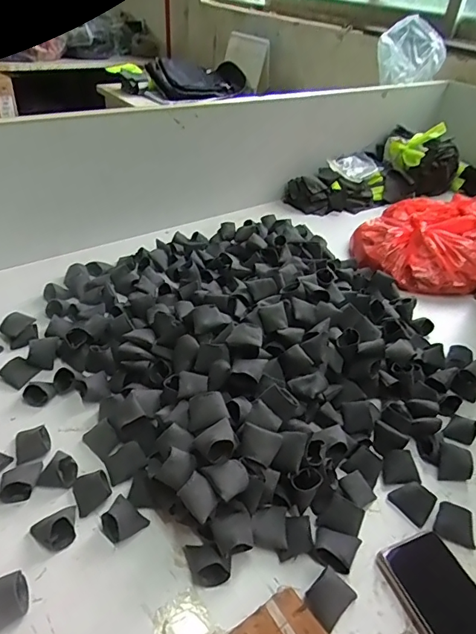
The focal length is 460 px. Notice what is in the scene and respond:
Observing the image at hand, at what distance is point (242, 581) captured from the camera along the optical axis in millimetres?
442

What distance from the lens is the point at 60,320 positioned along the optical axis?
0.689 meters

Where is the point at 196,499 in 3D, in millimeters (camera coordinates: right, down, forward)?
(-39, 170, 428)

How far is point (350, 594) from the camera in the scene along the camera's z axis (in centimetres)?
43.2

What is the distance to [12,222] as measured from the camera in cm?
84.3

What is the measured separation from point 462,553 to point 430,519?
44mm

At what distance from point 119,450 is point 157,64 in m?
1.817

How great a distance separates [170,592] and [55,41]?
99.22 inches

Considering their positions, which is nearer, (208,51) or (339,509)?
(339,509)

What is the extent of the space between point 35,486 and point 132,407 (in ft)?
0.422

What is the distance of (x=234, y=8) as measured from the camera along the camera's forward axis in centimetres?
207.2

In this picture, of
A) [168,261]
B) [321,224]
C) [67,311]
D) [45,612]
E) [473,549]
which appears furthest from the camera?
[321,224]

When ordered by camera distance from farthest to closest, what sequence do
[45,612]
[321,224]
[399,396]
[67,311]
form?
[321,224] > [67,311] > [399,396] > [45,612]

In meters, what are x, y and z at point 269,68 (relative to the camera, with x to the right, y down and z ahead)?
(0.129, -1.028, 1.901)

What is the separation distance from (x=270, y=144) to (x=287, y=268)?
440 mm

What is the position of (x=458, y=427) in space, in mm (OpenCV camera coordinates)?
(282, 141, 589)

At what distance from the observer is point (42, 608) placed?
1.333ft

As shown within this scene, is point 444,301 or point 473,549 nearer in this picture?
point 473,549

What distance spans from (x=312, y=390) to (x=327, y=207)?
0.676 metres

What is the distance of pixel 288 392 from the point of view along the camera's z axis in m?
0.554

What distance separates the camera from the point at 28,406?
0.578m

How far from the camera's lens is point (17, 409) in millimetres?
577
